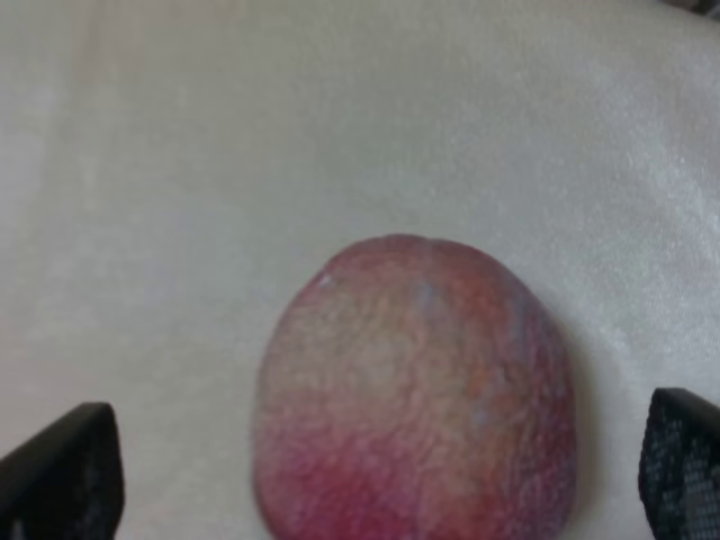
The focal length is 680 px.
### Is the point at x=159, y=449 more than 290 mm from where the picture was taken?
No.

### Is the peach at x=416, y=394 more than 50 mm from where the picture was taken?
Yes.

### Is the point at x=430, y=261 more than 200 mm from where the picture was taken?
No.

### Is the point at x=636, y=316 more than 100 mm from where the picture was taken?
Yes.

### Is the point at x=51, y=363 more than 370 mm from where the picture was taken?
No.

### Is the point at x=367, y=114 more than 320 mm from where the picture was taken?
No.

